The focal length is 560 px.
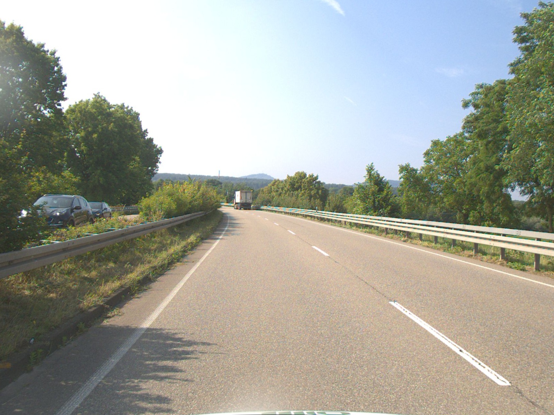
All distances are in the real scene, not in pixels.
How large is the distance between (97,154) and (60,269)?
6903 centimetres

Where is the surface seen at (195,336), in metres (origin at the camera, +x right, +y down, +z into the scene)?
(-0.95, 1.45, 6.59)

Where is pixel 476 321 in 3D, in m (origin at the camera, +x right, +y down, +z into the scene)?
(2.70, 1.47, 7.57)

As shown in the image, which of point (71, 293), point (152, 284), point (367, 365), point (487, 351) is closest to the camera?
point (367, 365)

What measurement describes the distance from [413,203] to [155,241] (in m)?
43.2

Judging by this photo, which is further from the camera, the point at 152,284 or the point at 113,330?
the point at 152,284

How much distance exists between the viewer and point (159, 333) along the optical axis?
264 inches

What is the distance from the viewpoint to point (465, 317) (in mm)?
7798

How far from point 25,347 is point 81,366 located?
1.83 ft

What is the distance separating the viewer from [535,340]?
257 inches

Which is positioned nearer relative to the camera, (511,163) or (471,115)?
(511,163)

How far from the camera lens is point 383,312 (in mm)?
8132

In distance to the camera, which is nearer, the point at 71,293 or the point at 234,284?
the point at 71,293

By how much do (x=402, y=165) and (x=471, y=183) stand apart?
2249cm

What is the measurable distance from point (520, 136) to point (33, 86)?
3588 centimetres

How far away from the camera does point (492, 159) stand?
32.6m

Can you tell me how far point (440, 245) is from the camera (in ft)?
71.7

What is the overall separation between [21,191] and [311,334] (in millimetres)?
3645

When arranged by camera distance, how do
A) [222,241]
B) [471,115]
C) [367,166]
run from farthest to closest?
[367,166]
[471,115]
[222,241]

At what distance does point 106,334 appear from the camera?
668cm

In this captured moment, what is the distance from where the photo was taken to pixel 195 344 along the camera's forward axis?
6233 mm

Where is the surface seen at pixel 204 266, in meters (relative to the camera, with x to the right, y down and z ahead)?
(-1.76, 1.37, 13.62)

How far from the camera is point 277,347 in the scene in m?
6.09
